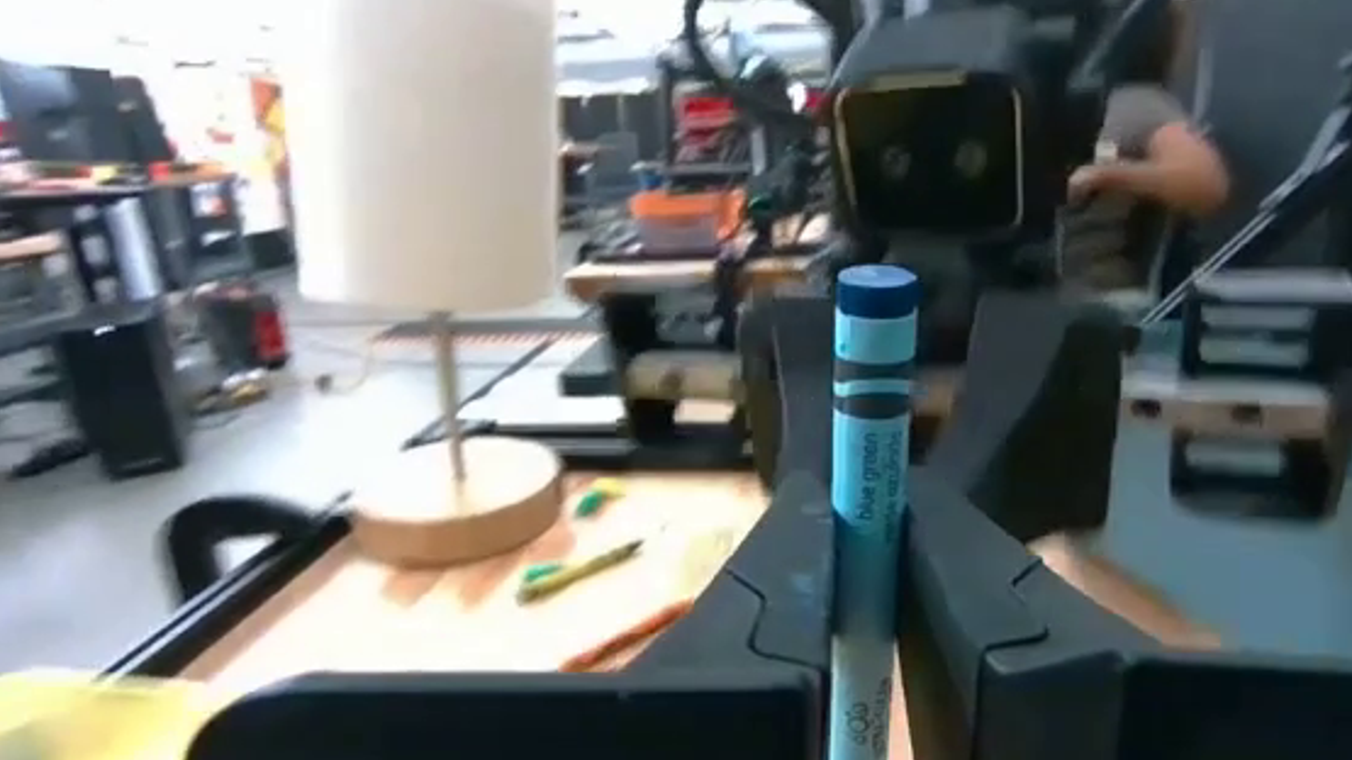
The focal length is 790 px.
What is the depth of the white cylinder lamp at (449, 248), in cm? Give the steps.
Real span ≈ 15.1 cm
Edge pixels: (298, 248), (554, 248)
Apparent span = 554 − 298 = 256 px
Distance = focal length × real span / apparent span = 790 × 15.1 / 256 = 46.6 cm
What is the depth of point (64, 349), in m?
2.806
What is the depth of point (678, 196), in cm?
211.1
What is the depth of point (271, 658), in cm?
42.9
